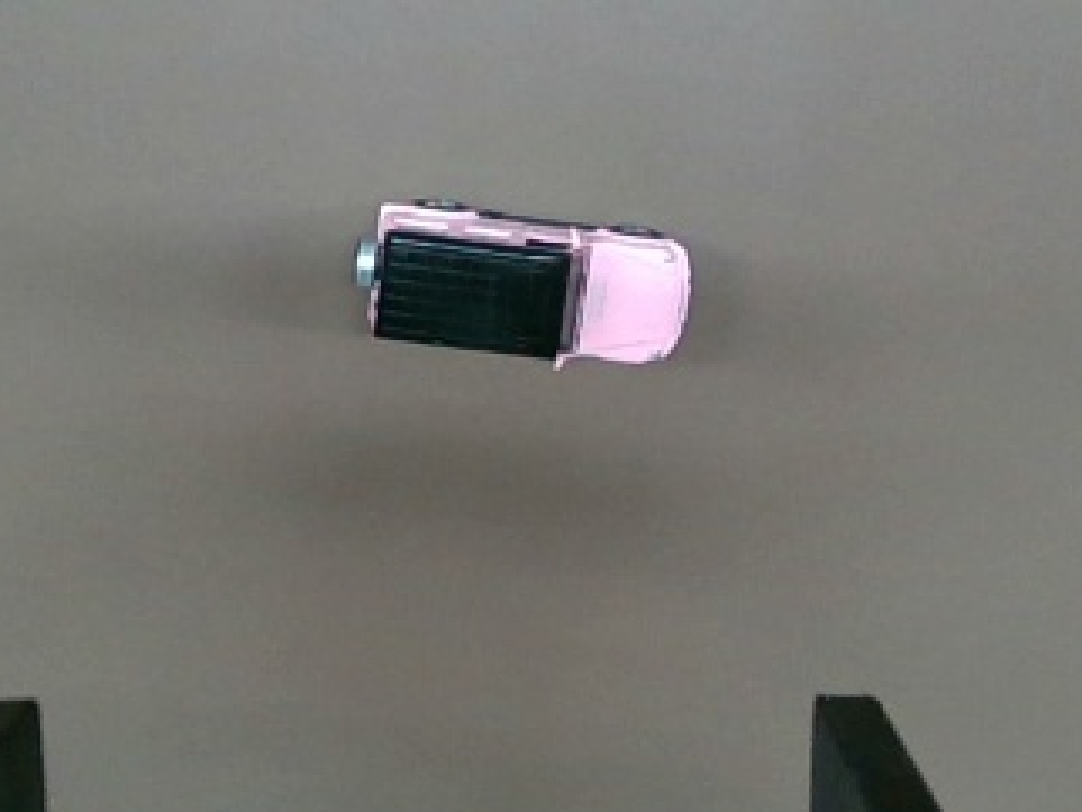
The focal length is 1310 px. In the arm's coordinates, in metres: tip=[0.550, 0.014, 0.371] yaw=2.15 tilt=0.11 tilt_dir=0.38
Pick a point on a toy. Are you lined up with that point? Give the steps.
Toy: pixel (453, 274)
Spot straight below the gripper: (505, 215)
Error right in the image ≈ -0.019 m
Error up in the image ≈ -0.016 m
Image right, in the arm's axes = (cos(yaw), sin(yaw)) = (cos(2.15), sin(2.15)) = (-0.547, 0.837)
Image up, in the arm's axes = (-sin(yaw), cos(yaw)) = (-0.837, -0.547)
Move = error right × image right + error up × image up = -0.019 × (-0.547, 0.837) + (-0.016) × (-0.837, -0.547) = (0.024, -0.007) m
New position = tip + move = (0.550, 0.014) + (0.024, -0.007) = (0.574, 0.007) m
Length of the move = √(0.024² + (-0.007)²) = 0.025 m
Lined up (within 0.02 m)? 0.025 ≥ 0.02, so no
